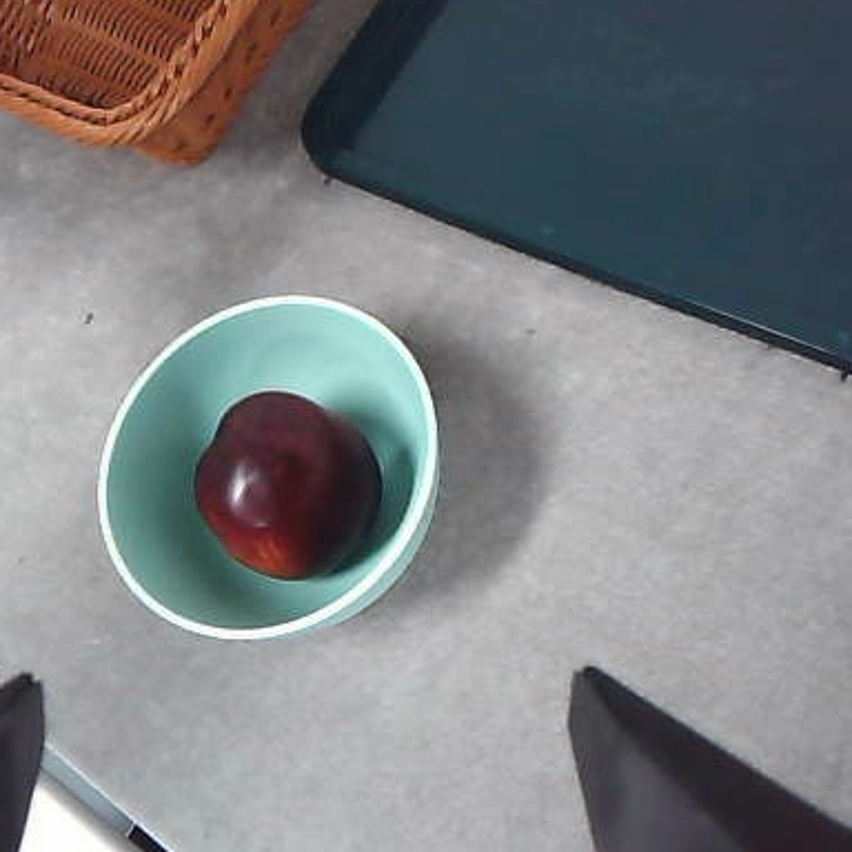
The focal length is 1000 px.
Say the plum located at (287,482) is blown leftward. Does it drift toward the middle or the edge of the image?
The edge
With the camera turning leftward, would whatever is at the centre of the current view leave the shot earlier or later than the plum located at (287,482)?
Earlier
